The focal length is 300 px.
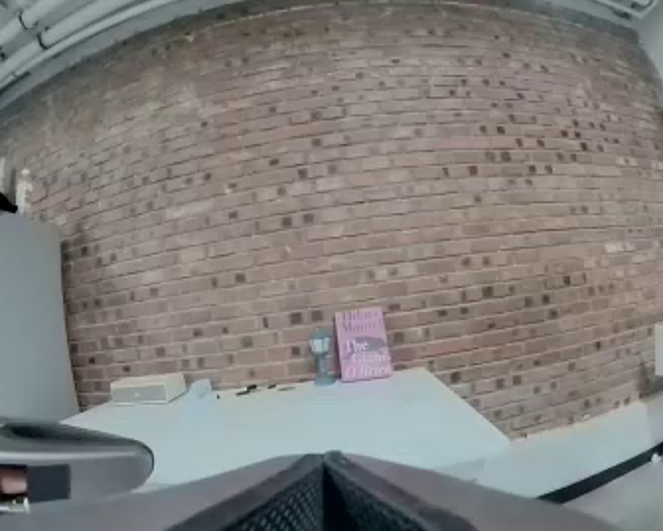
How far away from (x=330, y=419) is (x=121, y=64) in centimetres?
182.2

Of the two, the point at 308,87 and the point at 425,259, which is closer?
the point at 425,259

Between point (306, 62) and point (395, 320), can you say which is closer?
point (395, 320)

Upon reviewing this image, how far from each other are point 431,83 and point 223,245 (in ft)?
3.465

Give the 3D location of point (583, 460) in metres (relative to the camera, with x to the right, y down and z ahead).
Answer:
(1.088, 0.784, 0.881)

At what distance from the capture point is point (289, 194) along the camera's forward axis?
108.3cm

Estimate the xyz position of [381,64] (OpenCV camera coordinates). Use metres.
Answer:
(0.211, -0.849, 1.158)

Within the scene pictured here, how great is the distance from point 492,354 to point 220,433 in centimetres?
95.1

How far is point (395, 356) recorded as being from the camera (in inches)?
39.44

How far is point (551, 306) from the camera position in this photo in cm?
101.7

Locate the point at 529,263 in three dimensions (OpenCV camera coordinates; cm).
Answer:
(76.2, -2.6, 104.1)

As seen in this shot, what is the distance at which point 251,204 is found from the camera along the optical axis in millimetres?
1080

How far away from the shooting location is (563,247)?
104.9 cm

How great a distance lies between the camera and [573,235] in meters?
1.055

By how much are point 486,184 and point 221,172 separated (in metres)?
1.007

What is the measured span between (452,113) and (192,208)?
1086 millimetres

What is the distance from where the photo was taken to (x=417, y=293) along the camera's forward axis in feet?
3.381

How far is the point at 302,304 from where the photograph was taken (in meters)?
1.030

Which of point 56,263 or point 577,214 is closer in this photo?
point 56,263

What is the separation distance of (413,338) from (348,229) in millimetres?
448

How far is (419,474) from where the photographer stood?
0.288ft
